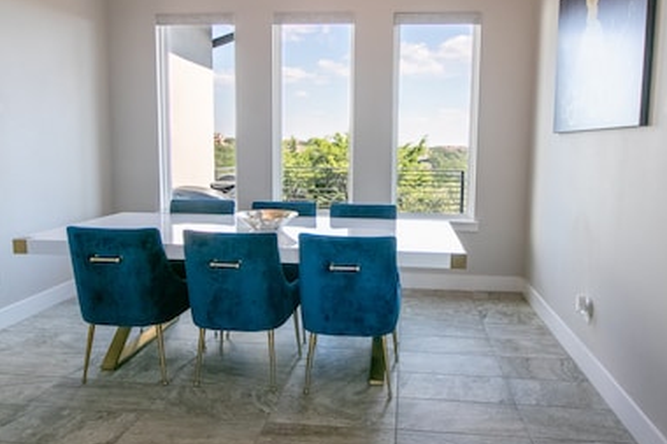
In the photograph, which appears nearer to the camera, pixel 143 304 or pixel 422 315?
pixel 143 304

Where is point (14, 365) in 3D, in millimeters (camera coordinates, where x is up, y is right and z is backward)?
(-798, -1778, -2831)

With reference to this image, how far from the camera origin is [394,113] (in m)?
4.00

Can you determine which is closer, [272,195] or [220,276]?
[220,276]

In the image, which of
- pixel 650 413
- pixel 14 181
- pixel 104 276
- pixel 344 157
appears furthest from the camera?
pixel 344 157

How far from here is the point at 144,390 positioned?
2.53 metres

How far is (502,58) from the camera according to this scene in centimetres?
378

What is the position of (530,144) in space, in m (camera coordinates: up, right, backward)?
(0.64, 1.64, -3.80)

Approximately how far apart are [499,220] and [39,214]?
141 inches

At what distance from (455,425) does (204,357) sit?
152 cm

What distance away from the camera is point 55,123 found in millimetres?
3733

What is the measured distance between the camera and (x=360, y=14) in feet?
12.7

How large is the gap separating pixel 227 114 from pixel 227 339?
205cm

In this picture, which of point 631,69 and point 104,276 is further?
point 104,276

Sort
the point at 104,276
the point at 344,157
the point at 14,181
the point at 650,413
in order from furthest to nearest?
the point at 344,157
the point at 14,181
the point at 104,276
the point at 650,413

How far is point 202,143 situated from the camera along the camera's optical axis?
14.6ft

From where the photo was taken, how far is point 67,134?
386 centimetres

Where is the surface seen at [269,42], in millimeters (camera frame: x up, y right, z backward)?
(1539, -537, -4022)

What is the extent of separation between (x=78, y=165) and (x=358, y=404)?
10.1 feet

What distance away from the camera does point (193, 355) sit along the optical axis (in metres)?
2.96

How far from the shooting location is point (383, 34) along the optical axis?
3.86 metres

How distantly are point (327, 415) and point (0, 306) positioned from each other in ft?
8.18

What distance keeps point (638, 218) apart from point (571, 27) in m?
1.40
